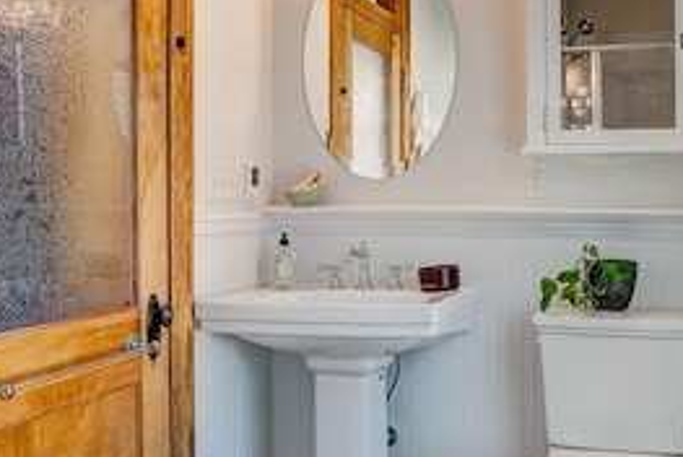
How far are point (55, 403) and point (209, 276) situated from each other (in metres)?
0.68

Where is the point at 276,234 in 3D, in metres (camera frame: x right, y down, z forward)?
(-0.22, 0.02, 2.74)

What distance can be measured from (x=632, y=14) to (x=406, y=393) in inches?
55.1

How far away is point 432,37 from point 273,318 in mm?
1084

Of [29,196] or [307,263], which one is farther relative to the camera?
[307,263]

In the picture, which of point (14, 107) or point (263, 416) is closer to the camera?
point (14, 107)

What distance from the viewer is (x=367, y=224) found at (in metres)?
2.61

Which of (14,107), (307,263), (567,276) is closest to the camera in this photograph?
(14,107)

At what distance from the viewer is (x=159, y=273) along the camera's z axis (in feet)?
7.09

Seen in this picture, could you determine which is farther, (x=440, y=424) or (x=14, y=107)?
(x=440, y=424)

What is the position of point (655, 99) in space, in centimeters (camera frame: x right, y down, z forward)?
(95, -39, 228)

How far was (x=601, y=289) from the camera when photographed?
2203 mm

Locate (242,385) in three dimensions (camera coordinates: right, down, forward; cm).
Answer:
(-31, 51, 259)

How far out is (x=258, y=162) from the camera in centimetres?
272

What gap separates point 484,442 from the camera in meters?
2.49

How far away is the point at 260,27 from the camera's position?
8.94 ft

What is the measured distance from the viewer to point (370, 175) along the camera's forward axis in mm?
2666

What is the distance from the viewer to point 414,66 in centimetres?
261

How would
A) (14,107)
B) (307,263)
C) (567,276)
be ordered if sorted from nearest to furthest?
(14,107)
(567,276)
(307,263)

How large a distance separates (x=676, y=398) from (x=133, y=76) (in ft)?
5.50

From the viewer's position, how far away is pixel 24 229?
1777mm

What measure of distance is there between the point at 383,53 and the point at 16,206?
1.35 meters

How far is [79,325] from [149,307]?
25 centimetres
